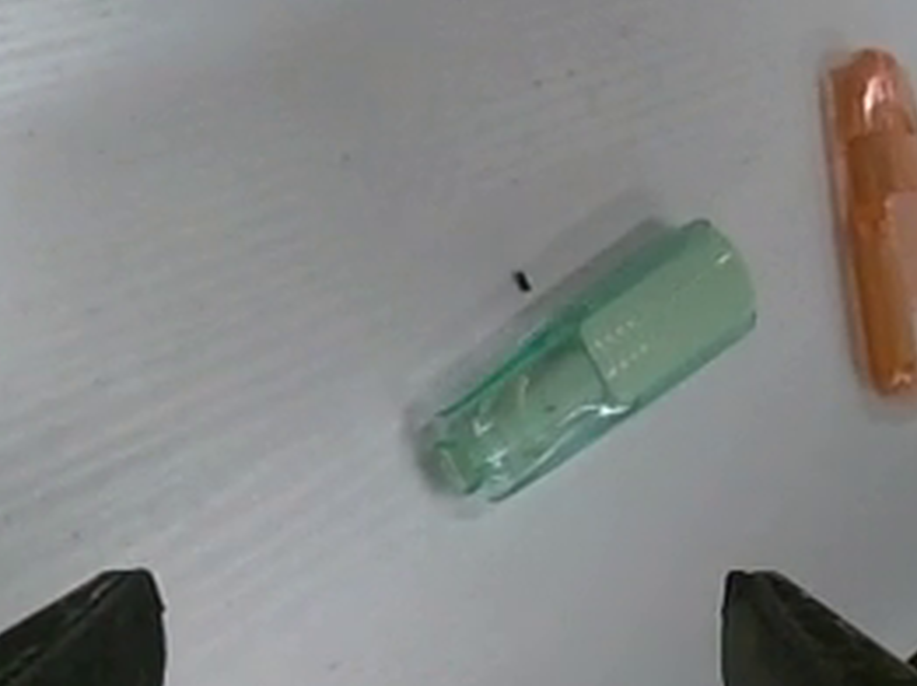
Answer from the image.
Query: Could you tell me whether the small green translucent tube would fit into a gap 0.013 metres wide?
Result: no
